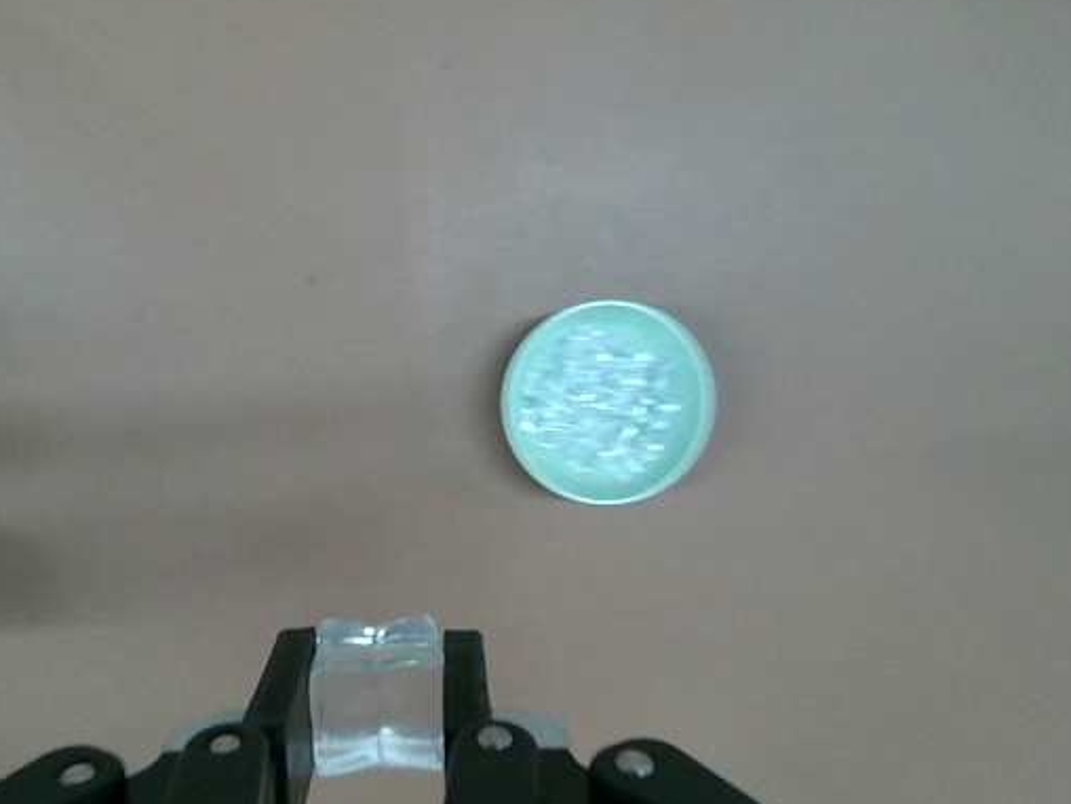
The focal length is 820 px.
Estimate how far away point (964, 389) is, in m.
0.578
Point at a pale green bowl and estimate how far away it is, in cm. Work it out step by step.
Location: (599, 347)
Opposite edges: (502, 402), (715, 402)
Size in the image = 715 − 502 = 213 px
True size ≈ 14.0 cm
Depth = focal length × true size ÷ size in the image = 820 × 14.0 ÷ 213 = 53.9 cm
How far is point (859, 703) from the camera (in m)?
0.601
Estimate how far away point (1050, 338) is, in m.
0.574
